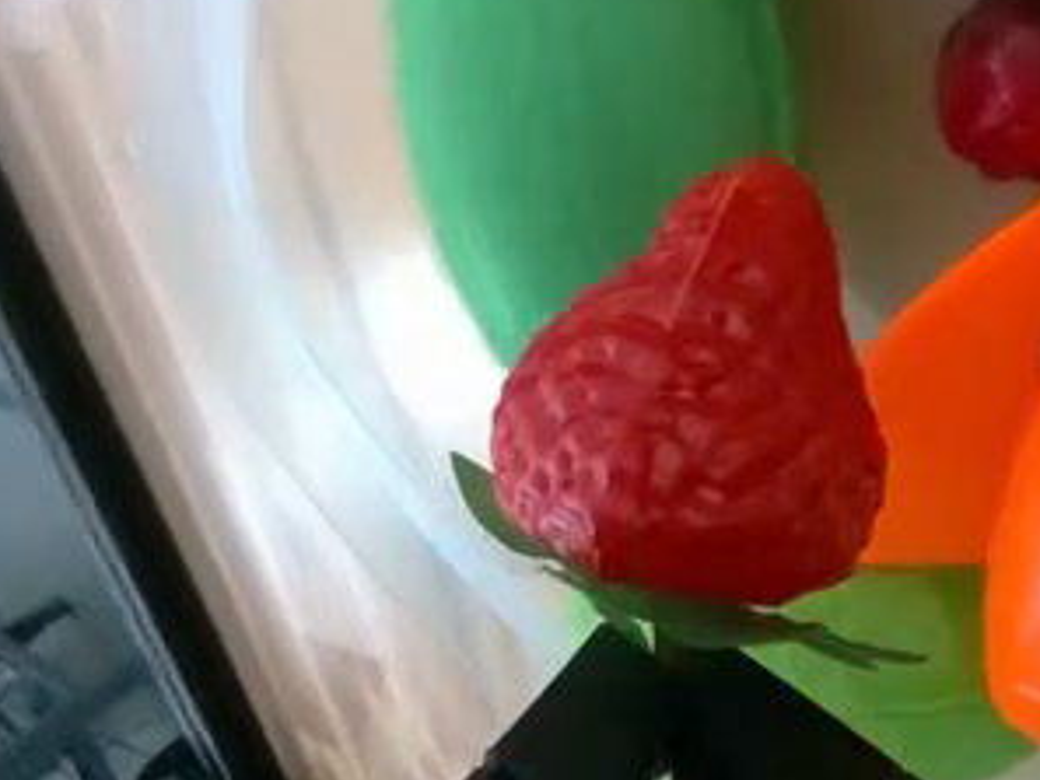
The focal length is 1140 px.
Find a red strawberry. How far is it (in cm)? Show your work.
Position in the image: (688, 445)
Endpoints: (491, 450), (851, 360)
Apparent size = √((851 − 491)² + (450 − 360)²) = 371 px
Real size ≈ 3.2 cm
Depth = focal length × real size / apparent size = 1140 × 3.2 / 371 = 9.8 cm
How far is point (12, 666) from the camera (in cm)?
354.0
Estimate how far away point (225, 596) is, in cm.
40.1
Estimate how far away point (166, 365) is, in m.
0.347
